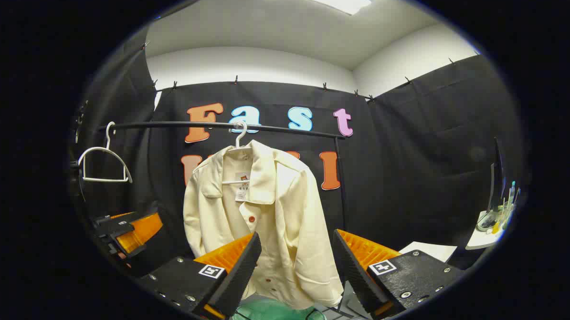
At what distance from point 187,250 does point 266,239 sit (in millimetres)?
864

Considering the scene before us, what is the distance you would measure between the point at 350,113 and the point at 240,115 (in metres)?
0.95

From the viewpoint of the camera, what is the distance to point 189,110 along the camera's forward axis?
0.95 m

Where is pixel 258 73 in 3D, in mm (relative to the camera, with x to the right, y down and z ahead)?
(-406, -1415, 1862)

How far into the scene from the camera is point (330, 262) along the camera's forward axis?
0.875 ft

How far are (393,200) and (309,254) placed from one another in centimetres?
123.2

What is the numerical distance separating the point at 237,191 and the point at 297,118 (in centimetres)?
86.2

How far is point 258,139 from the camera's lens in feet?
3.33

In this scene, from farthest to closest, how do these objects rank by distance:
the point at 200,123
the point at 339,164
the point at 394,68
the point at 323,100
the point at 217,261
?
1. the point at 394,68
2. the point at 323,100
3. the point at 339,164
4. the point at 200,123
5. the point at 217,261

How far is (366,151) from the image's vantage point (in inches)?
47.32

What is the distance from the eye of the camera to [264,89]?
1147 millimetres

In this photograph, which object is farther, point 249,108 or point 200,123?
point 249,108

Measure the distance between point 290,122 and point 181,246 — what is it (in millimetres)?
1289

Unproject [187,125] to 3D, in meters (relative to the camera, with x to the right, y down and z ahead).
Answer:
(-0.284, -0.113, 0.370)

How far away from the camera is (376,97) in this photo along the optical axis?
131.0 centimetres

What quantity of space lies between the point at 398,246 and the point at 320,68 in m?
3.13

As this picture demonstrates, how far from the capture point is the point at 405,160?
1008 mm

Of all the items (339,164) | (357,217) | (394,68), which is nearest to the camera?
(339,164)

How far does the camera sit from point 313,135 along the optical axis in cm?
57.3

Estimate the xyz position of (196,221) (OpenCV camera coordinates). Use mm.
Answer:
(-275, 212, 381)

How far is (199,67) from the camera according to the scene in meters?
1.44

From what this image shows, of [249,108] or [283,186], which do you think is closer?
[283,186]

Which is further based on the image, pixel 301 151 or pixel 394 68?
pixel 394 68
